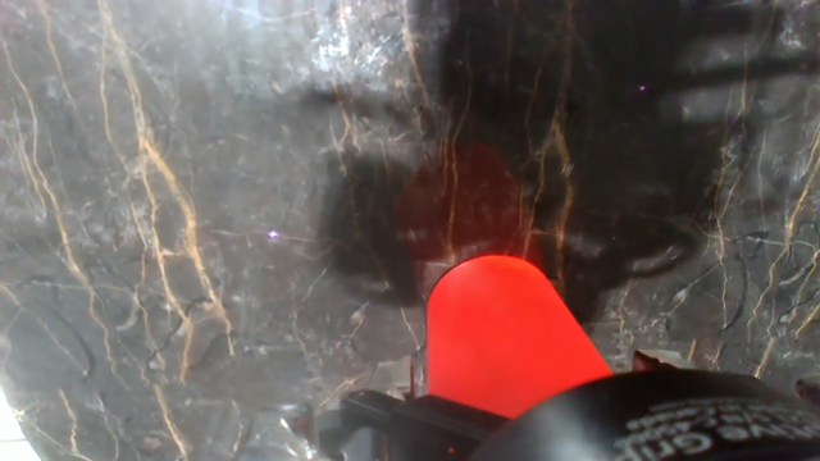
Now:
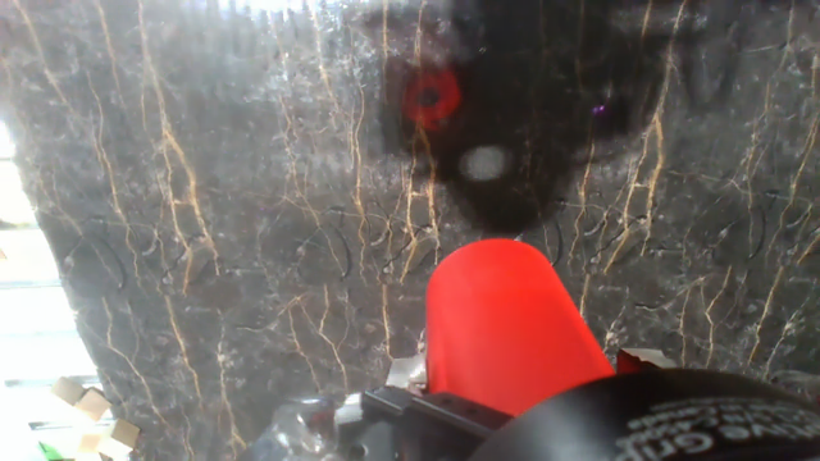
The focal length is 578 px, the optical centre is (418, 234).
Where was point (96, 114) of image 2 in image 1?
[26, 116]
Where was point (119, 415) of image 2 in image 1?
out of view
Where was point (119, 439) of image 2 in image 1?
out of view
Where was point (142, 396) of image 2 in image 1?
out of view
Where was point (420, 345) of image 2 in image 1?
hidden
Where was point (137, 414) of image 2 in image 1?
out of view
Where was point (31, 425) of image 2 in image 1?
out of view
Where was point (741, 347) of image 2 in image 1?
out of view
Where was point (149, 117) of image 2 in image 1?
[115, 119]
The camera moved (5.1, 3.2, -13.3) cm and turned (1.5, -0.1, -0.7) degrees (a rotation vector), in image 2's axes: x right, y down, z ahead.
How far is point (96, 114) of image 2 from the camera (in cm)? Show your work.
Same point in image 1: (26, 116)
Lens distortion: small
Corrected for the turn = (26, 116) rotated by (-1.5, 0.1, 0.7) degrees = (31, 127)
Shift in x = 31 − 96 = -65 px
Pixels from centre = 31 − 418 = -387 px
Depth = (focal length × move right − pixels from centre × move ahead) ÷ shift = (578 × 5.1 − (-387) × (-13.3)) ÷ (-65) = (2947.8 − 5147.1) ÷ (-65) = -2199.3 ÷ (-65) = 33.8 cm
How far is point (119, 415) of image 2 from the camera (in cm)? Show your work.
Same point in image 1: out of view, so can't triangulate
Depth by eye ≈ 44.7 cm
